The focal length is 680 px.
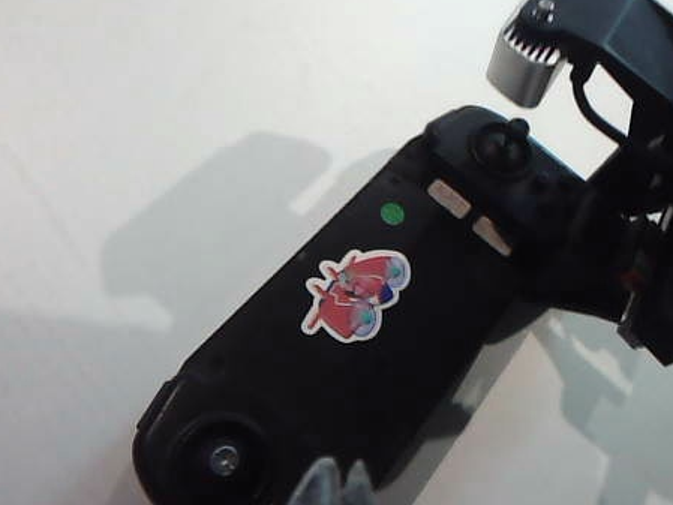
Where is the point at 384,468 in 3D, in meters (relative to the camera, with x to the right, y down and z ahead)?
(0.017, 0.076, 0.245)

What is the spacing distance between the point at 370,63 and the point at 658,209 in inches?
6.17

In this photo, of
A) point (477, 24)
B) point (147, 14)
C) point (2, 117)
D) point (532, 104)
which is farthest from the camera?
point (477, 24)

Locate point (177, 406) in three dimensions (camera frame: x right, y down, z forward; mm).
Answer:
(-51, 50, 229)

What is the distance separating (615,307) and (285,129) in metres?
0.164

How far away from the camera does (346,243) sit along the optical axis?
0.903 feet

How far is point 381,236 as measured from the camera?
28.0 cm

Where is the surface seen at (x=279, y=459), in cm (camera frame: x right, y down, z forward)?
(-1.8, 6.8, 23.0)

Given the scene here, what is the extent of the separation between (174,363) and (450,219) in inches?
4.92

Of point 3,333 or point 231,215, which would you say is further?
point 231,215

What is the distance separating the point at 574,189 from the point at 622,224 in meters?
0.033

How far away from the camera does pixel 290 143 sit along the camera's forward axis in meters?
0.312

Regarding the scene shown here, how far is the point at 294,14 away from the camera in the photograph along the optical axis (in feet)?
1.100

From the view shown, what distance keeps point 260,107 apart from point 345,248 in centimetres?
8.5

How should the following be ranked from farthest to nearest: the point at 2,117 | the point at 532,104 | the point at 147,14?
the point at 147,14, the point at 2,117, the point at 532,104

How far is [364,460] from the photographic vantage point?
9.57 inches

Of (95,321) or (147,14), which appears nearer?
(95,321)

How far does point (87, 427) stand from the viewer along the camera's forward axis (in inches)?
10.04

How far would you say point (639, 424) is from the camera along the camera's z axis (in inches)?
12.42

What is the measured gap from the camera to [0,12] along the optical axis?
0.295 m

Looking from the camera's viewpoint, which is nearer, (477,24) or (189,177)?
(189,177)

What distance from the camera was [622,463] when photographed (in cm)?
30.7

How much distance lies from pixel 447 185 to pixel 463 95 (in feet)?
0.252
